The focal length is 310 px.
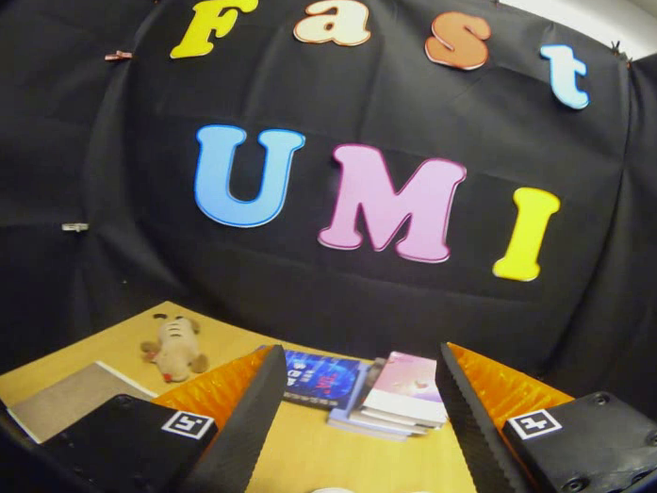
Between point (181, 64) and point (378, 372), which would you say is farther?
point (181, 64)

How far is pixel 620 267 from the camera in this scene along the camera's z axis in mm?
648

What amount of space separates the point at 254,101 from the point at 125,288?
933 millimetres

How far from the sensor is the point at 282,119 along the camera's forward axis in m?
0.81

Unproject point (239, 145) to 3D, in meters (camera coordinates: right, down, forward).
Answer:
(-0.272, -0.336, 0.851)

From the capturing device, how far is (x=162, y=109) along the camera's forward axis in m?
0.88

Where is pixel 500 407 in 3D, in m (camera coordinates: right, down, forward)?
(0.055, 0.064, 0.079)

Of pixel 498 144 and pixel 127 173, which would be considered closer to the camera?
pixel 498 144

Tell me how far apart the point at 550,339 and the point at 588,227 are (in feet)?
1.46

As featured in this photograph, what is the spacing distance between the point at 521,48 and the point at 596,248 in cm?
78.9

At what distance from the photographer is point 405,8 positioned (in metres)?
0.68

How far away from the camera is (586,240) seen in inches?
28.16

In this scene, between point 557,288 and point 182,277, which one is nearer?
point 557,288

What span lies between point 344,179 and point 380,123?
203 mm

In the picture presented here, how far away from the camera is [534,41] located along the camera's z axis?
61.4 centimetres

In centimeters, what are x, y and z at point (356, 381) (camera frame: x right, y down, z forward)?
(5.1, 33.3, 60.5)

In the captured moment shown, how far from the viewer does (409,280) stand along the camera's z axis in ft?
2.74

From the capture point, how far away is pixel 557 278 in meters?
0.76

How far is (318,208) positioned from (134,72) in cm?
104.6

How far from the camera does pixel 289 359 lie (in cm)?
69.0

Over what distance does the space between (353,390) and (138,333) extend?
631 mm
